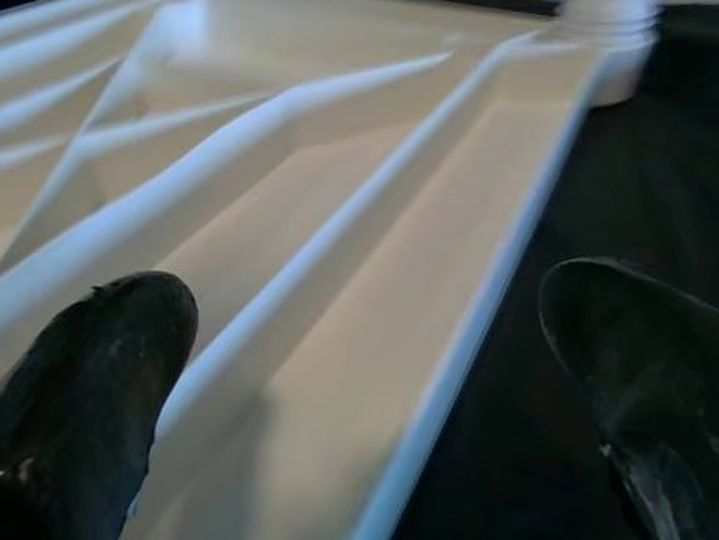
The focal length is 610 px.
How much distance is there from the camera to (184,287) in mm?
100

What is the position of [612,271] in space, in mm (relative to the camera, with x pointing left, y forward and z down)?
(-37, 91, 0)

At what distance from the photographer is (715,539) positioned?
0.224 feet

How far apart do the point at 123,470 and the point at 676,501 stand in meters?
0.064

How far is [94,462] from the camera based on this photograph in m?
0.066

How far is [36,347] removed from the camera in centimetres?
7.2

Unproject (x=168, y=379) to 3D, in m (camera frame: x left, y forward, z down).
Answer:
(0.029, 0.090, 0.016)

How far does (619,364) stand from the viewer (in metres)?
0.085

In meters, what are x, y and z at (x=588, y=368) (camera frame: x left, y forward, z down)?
(-0.035, 0.095, 0.015)

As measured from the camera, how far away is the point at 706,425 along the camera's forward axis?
69 mm

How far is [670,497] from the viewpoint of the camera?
7.3 cm

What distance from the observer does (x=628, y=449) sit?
8.0cm

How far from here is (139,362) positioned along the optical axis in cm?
7.9

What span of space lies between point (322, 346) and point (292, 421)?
0.086 feet
